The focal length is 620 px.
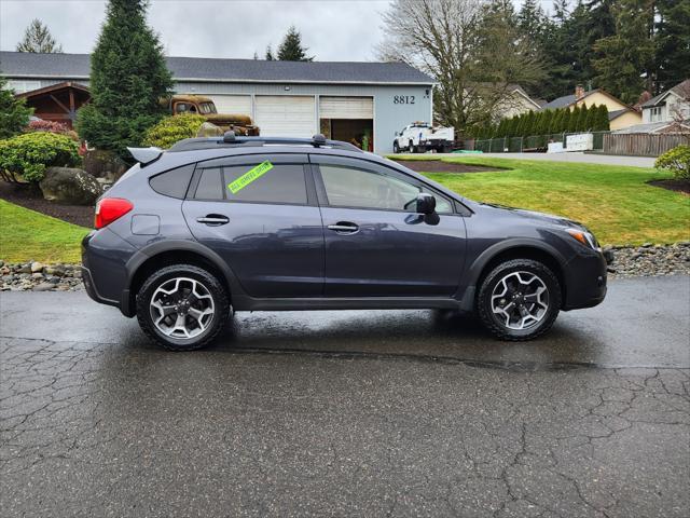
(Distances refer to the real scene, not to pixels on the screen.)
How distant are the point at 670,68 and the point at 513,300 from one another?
7632 centimetres

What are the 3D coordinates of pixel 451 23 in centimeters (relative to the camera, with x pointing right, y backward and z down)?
(733, -4247, -1626)

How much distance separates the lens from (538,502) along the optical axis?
9.51 ft

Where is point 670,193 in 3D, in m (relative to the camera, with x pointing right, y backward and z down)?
(7.70, -14.58, -1.55)

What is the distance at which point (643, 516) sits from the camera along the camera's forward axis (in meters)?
2.80

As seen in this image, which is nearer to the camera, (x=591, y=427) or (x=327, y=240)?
(x=591, y=427)

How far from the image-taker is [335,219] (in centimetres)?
528

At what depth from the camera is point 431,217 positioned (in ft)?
17.7

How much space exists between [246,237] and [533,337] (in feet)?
8.76

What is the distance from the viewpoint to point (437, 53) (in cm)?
4384

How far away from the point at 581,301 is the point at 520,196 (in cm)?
883

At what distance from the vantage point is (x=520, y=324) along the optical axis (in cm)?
547

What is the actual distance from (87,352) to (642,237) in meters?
9.71

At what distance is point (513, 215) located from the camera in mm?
5535

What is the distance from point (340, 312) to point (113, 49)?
14208 millimetres

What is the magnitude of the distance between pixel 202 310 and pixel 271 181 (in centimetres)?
126

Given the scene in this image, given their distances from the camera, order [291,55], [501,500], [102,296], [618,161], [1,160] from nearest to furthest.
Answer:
1. [501,500]
2. [102,296]
3. [1,160]
4. [618,161]
5. [291,55]

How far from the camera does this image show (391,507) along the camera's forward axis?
2.85 metres

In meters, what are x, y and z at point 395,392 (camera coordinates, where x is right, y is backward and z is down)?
(0.35, -4.28, 0.93)

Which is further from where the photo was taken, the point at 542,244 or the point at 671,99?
the point at 671,99

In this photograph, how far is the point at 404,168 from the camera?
561 cm

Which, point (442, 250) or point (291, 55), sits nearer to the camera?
point (442, 250)

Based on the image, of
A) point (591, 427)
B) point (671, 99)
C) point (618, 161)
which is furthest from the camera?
point (671, 99)
